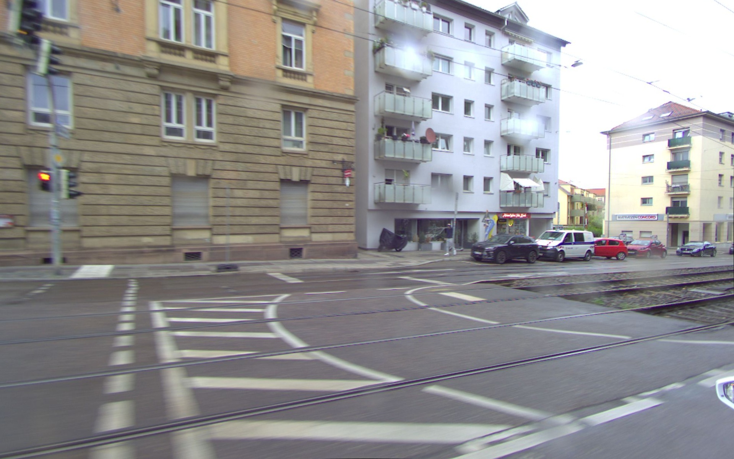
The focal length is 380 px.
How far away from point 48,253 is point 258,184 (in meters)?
7.82

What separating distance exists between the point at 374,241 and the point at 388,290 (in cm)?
1524

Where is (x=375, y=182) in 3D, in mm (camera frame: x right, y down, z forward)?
(379, -3040, 23942)

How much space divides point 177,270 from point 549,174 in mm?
30685

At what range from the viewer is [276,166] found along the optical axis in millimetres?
17356

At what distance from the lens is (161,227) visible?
15122 mm

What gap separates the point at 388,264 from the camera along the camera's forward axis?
667 inches

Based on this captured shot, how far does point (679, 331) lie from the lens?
235 inches

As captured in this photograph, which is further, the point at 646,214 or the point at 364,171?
the point at 646,214

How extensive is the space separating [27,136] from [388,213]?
17986 mm

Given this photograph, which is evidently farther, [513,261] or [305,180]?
[513,261]

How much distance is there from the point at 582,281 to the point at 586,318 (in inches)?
264

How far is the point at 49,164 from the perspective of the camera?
11.5 metres

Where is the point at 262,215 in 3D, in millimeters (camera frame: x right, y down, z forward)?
(-4886, -728, 17121)

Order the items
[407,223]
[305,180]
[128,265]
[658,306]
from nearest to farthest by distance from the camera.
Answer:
[658,306]
[128,265]
[305,180]
[407,223]

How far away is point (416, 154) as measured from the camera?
24231 mm

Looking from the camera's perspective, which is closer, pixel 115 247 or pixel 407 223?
pixel 115 247

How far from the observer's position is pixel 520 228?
32.1 m

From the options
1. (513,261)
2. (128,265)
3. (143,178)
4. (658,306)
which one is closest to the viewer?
(658,306)

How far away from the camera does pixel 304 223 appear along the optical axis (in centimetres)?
1823

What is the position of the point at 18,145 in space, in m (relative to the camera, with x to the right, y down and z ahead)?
(-12.01, -2.85, 12.88)

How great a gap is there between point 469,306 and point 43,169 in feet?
50.4

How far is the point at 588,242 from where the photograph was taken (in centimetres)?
2553
